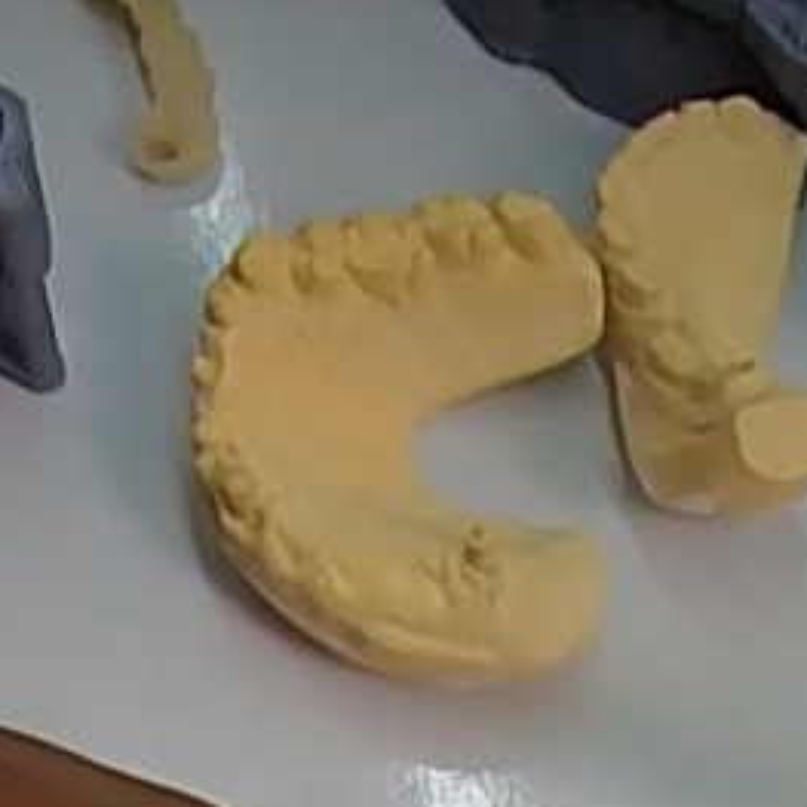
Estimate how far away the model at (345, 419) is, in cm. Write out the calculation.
Opposite edges: (425, 198), (425, 676)
Actual size ≈ 6.2 cm
Apparent size = 676 − 198 = 478 px
Focal length ≈ 1740 px
Depth = focal length × actual size / apparent size = 1740 × 6.2 / 478 = 22.6 cm
